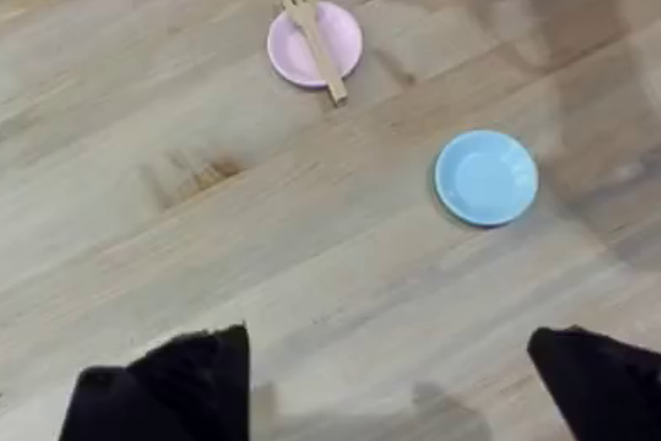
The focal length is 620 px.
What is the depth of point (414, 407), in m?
0.459
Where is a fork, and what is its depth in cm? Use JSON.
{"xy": [299, 9], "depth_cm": 52.3}
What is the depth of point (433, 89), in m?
0.514
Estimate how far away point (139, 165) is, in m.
0.511
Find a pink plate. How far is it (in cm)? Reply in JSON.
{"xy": [287, 46], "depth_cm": 52.4}
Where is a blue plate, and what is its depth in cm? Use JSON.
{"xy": [487, 170], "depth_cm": 49.2}
